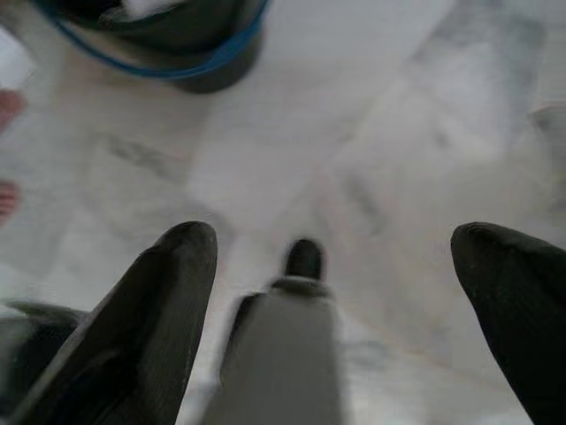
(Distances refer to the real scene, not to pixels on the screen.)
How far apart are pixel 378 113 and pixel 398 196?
157mm

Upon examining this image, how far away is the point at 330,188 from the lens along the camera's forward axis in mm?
666

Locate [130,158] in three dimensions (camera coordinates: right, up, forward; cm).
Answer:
(-29.5, 9.5, 71.5)

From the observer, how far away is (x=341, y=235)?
2.179 feet

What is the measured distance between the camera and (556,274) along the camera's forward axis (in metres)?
0.065

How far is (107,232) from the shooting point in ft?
2.321

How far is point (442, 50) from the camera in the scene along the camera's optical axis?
0.656m

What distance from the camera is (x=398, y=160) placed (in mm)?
658

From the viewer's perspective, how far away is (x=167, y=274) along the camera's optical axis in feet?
0.228

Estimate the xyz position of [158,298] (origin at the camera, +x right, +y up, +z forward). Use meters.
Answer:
(-0.021, -0.017, 0.064)

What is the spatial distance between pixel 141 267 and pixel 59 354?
20 millimetres

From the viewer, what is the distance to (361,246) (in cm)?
66.1

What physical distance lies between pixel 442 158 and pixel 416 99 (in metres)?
0.120

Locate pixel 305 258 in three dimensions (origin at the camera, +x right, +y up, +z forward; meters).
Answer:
(0.048, -0.093, 0.646)

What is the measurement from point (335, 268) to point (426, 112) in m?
0.334

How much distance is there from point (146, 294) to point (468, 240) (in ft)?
0.261

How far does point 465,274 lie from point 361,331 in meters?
0.609

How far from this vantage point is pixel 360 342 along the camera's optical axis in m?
0.657
